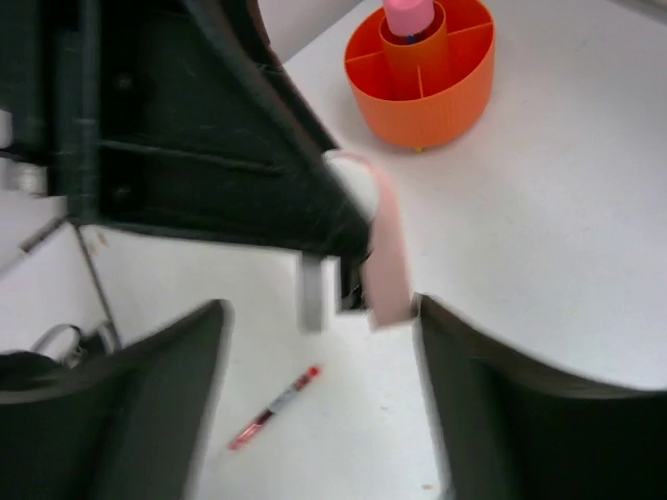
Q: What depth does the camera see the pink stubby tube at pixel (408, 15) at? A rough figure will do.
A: 0.35m from the camera.
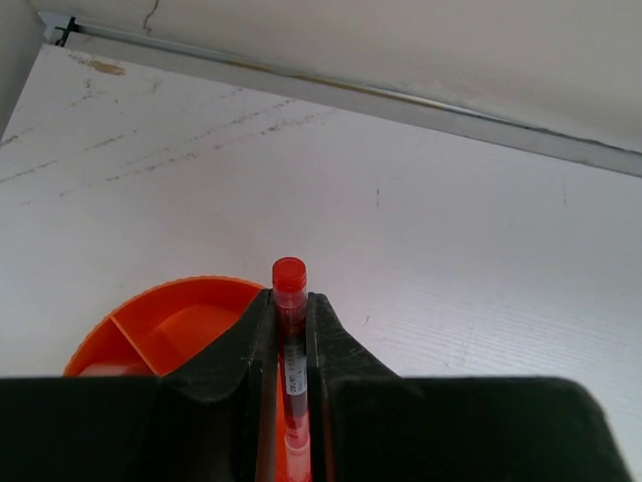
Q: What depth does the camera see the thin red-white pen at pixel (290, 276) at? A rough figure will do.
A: 0.12m from the camera.
